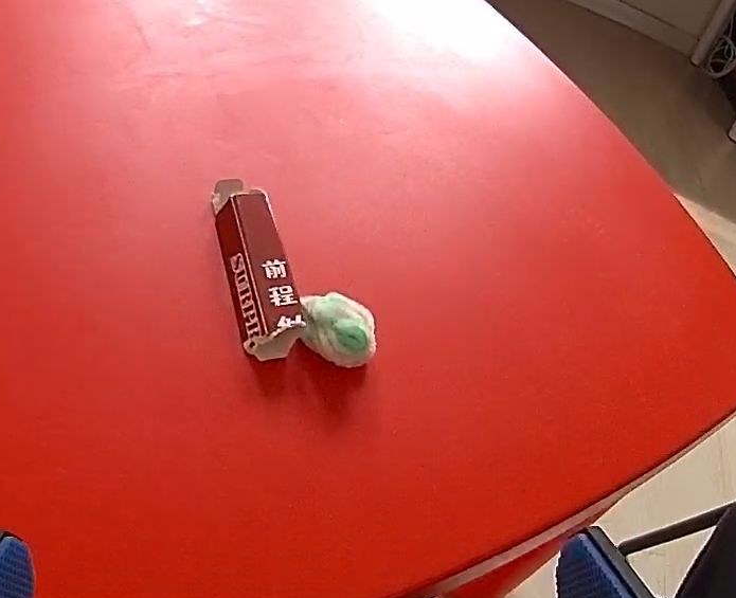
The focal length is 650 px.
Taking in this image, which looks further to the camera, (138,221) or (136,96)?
(136,96)

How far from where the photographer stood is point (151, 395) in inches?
9.04

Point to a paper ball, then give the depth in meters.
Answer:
(342, 330), 0.247 meters

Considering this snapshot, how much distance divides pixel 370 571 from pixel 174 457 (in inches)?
3.12

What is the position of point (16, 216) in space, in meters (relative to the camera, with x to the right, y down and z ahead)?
(-0.159, -0.041, 0.267)

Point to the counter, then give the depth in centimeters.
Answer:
[99, 153], 30.4 centimeters

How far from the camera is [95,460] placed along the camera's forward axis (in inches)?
8.17

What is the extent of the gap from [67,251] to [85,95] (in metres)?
0.12

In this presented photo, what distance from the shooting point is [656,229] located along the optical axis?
14.93 inches

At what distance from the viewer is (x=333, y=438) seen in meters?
0.24

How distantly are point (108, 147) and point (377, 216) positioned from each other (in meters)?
0.14

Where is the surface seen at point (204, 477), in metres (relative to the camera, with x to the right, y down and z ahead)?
(-0.056, 0.062, 0.215)

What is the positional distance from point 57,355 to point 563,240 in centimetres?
25.9

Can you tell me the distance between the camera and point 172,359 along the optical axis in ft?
0.79

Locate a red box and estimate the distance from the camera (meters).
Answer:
[255,283], 0.256 meters

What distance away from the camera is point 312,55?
0.41 metres

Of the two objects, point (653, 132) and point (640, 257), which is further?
point (653, 132)

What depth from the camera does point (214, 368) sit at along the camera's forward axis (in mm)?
244

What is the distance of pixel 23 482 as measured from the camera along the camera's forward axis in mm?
195

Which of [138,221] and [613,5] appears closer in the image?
[138,221]
